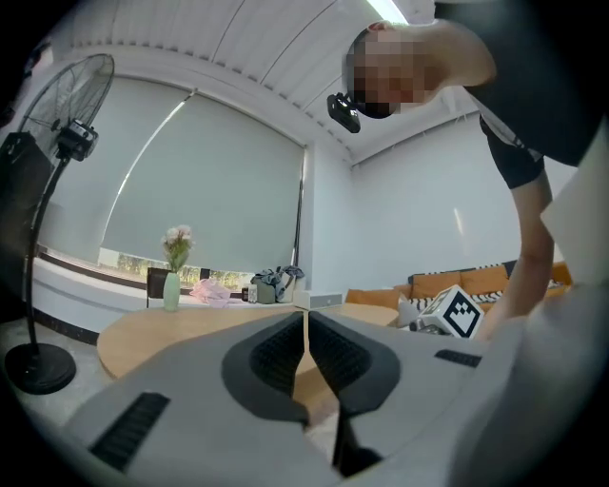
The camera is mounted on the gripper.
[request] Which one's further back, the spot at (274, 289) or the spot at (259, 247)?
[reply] the spot at (259, 247)
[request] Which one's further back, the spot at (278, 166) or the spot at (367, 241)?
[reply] the spot at (367, 241)
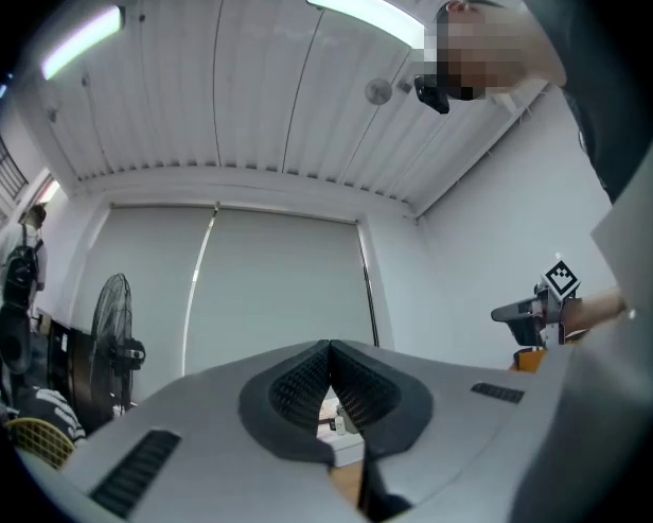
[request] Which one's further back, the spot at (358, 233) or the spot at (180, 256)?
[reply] the spot at (358, 233)
